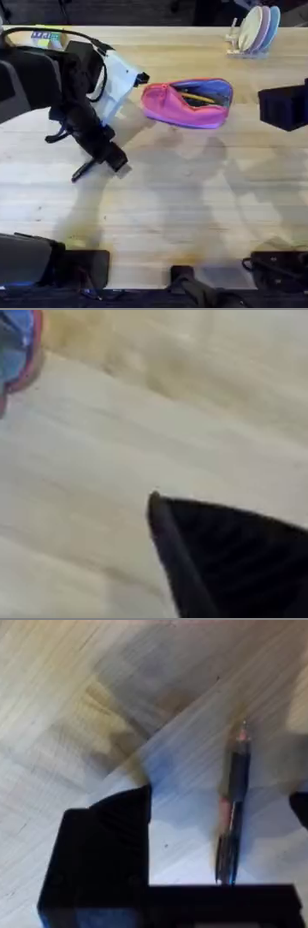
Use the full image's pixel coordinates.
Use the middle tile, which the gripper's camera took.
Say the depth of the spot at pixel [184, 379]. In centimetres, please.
51.2 centimetres.
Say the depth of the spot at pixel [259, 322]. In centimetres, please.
54.0 centimetres.
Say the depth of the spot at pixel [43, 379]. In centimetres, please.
48.0 centimetres.
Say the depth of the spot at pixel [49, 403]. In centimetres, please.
47.7 centimetres.
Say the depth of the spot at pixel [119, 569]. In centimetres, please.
46.8 centimetres.
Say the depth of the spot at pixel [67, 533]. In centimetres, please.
46.2 centimetres.
